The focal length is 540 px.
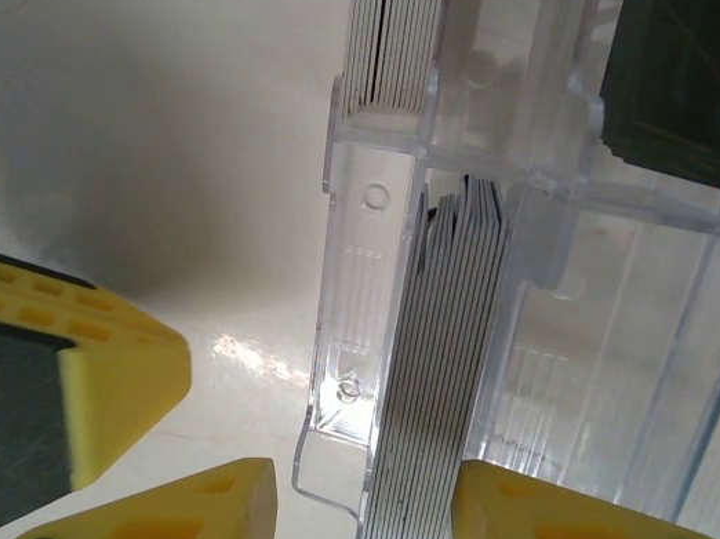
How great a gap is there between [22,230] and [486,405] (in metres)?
0.174

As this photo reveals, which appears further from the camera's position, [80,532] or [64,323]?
[64,323]

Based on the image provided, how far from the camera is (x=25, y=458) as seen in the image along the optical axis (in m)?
0.117

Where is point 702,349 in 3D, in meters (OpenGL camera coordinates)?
(0.091, -0.021, -0.143)

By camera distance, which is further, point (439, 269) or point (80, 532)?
point (439, 269)

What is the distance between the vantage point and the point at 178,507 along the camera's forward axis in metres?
0.071

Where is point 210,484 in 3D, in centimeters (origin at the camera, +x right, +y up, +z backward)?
(-2.2, -3.2, -7.9)

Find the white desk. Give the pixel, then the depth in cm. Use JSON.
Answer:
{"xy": [124, 124], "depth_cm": 17.3}

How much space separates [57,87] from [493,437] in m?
0.178

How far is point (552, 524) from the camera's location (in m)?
0.070

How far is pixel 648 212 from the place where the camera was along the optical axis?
0.137m

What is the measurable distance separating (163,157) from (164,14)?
4.1 centimetres

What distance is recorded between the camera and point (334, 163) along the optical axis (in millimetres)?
157

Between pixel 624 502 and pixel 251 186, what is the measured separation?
147 mm

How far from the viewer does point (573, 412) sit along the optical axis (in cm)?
15.6

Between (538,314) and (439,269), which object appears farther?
(538,314)

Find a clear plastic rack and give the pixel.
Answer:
(366, 250)

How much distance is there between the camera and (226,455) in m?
0.197

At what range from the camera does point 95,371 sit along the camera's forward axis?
12.0 centimetres
